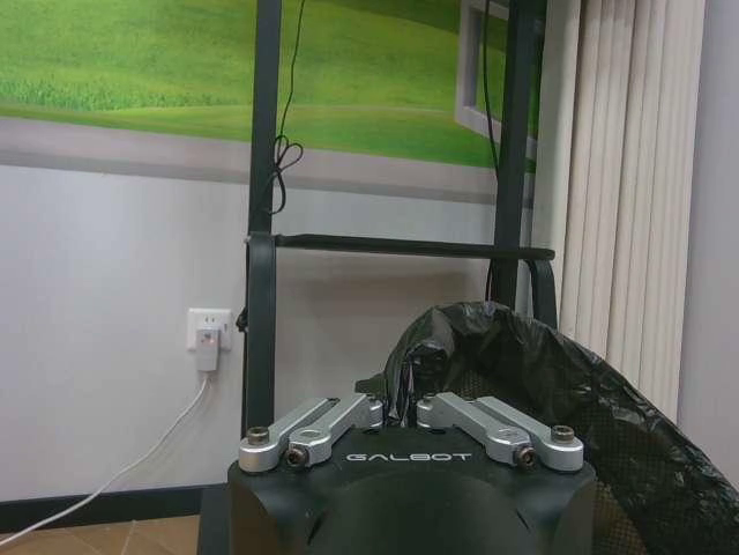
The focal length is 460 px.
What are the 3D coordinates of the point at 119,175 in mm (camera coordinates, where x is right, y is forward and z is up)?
(-478, 859, 208)

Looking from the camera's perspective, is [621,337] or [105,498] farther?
[621,337]

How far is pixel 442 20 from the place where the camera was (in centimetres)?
100.1

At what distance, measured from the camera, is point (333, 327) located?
992mm

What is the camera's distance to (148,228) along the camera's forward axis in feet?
2.889

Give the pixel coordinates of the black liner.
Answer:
[543, 383]

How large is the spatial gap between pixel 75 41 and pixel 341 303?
0.699m

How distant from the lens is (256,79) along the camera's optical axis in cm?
78.1

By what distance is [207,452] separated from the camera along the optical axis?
3.099 feet

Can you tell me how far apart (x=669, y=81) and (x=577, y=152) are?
0.928ft

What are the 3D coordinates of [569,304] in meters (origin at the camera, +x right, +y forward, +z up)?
(0.428, 0.976, -0.043)

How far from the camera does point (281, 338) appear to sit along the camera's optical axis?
0.964m

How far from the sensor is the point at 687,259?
107.6 cm

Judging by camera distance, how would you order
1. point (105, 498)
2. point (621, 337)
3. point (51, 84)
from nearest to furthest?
point (51, 84)
point (105, 498)
point (621, 337)

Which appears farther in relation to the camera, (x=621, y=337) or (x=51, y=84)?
(x=621, y=337)

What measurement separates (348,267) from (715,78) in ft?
3.075

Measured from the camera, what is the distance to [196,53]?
2.876 ft

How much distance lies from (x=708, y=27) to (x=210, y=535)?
1.476 meters
